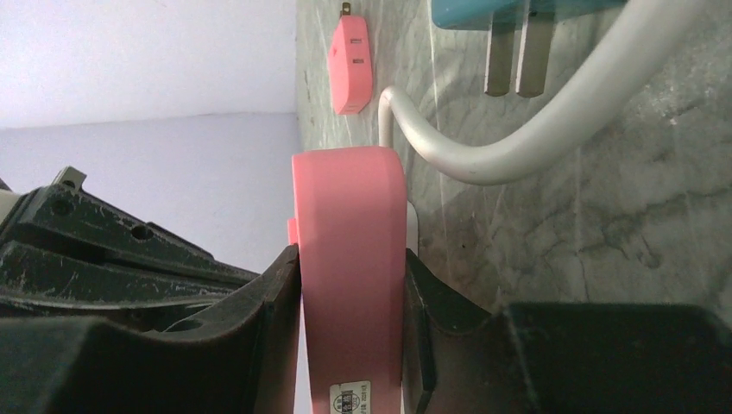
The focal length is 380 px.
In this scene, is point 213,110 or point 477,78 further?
point 213,110

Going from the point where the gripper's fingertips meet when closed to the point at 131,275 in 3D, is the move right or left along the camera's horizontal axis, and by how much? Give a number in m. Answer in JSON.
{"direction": "left", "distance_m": 0.104}

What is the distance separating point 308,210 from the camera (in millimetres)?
96

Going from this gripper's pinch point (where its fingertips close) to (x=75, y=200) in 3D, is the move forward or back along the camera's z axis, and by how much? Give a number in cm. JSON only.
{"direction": "forward", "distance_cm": 2.3}

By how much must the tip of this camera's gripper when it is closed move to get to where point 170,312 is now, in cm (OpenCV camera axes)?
(-8.7, 3.1, 2.2)

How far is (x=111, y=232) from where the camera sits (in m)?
0.174

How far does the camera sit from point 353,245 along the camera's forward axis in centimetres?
9.8

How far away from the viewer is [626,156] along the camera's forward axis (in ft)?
0.214

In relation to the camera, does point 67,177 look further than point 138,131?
No

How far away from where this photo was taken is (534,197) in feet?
0.298

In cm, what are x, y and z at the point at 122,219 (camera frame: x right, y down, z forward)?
(-12.1, 0.7, 18.0)

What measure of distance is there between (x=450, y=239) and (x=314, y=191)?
6.3 centimetres

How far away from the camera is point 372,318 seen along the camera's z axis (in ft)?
0.338

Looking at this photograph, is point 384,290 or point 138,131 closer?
point 384,290

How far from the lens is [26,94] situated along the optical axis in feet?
2.262

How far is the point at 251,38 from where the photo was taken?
690 mm

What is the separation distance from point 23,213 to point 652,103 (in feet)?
0.733

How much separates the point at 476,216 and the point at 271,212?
76.5 centimetres

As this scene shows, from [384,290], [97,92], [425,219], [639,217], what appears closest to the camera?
[639,217]

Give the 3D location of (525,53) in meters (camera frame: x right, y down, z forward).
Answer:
(0.034, -0.034, 0.083)

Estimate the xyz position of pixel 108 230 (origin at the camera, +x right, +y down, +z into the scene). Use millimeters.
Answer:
(-124, 12, 174)

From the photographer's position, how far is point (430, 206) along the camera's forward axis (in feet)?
0.499

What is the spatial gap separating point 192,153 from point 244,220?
0.653ft

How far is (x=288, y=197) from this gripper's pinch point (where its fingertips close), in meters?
0.735

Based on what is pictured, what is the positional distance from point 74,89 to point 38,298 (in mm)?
743

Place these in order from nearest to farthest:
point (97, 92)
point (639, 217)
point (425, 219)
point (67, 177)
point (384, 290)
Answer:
1. point (639, 217)
2. point (384, 290)
3. point (425, 219)
4. point (67, 177)
5. point (97, 92)

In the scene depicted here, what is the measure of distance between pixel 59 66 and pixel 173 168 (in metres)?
0.262
